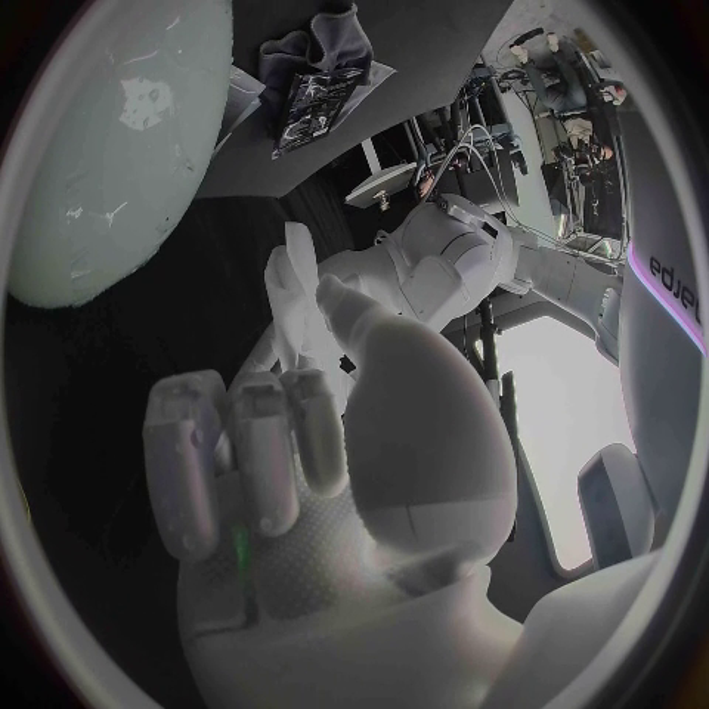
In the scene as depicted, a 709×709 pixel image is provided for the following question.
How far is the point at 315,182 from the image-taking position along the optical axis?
5.600ft

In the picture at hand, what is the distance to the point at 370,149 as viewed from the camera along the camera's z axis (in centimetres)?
120.2

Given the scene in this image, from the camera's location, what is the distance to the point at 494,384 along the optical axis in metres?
0.488

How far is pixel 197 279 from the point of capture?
52.4cm

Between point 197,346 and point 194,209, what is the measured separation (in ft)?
1.363

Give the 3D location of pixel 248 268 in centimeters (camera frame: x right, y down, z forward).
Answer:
(-43.7, -30.1, 77.0)

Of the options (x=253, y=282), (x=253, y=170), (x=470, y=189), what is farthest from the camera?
(x=470, y=189)

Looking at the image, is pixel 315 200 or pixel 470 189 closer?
pixel 470 189

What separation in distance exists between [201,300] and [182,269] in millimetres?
105

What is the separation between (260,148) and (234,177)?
0.080 metres

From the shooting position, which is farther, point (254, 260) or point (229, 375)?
point (254, 260)

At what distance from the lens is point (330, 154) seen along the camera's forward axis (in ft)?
1.476

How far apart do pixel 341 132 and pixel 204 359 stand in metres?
0.640

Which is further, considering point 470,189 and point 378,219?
point 378,219

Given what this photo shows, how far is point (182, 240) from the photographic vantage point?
0.473 meters

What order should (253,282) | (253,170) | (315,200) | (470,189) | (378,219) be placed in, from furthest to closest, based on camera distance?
(378,219), (315,200), (470,189), (253,282), (253,170)

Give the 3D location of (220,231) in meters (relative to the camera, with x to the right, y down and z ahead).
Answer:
(-0.510, -0.392, 0.634)

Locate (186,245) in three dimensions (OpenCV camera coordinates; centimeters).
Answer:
(-53.9, -28.8, 49.0)

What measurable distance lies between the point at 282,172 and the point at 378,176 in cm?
110.1

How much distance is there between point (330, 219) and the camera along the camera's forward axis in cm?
193.6

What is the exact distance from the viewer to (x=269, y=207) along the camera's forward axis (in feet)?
3.186

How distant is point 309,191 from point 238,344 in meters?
1.453

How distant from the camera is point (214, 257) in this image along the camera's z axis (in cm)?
60.2
